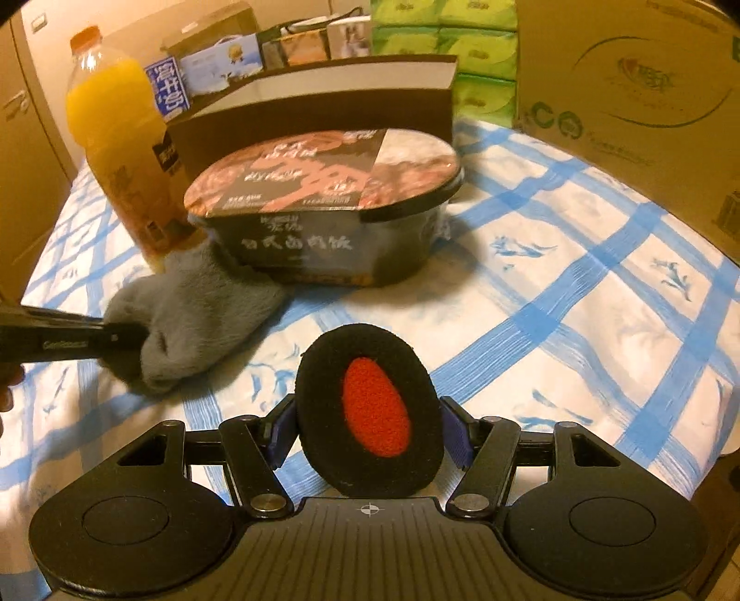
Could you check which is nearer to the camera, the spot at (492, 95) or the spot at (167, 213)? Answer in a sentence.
Of the spot at (167, 213) and the spot at (492, 95), the one nearer the lens is the spot at (167, 213).
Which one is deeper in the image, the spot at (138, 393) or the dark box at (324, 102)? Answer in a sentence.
Measured from the camera, the farther of the dark box at (324, 102) and the spot at (138, 393) is the dark box at (324, 102).
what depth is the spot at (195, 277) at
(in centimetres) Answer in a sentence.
The depth of the spot at (195, 277) is 23.6 cm.
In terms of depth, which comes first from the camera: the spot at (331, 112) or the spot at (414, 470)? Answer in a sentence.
In the depth comparison of the spot at (331, 112) and the spot at (414, 470), the closer one is the spot at (414, 470).
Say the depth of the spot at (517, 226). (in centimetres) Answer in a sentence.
Relative to the camera, the spot at (517, 226) sits at a depth of 28.6 cm.
